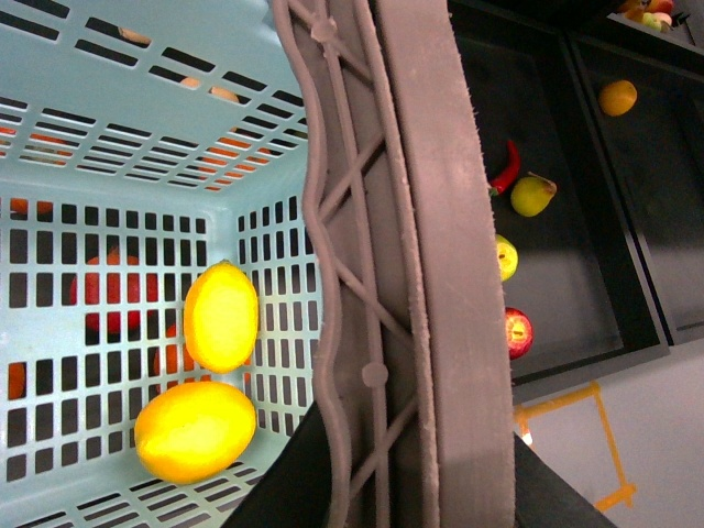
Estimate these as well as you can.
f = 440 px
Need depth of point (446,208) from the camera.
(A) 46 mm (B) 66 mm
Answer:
(B) 66 mm
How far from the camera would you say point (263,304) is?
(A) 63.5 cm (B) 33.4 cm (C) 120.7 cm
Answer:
(B) 33.4 cm
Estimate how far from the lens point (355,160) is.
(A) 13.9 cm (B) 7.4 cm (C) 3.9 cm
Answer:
(B) 7.4 cm
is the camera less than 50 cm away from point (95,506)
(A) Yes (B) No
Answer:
(A) Yes
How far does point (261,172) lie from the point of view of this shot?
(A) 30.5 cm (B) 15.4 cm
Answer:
(A) 30.5 cm
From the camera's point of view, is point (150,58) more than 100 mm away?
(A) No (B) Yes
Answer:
(B) Yes
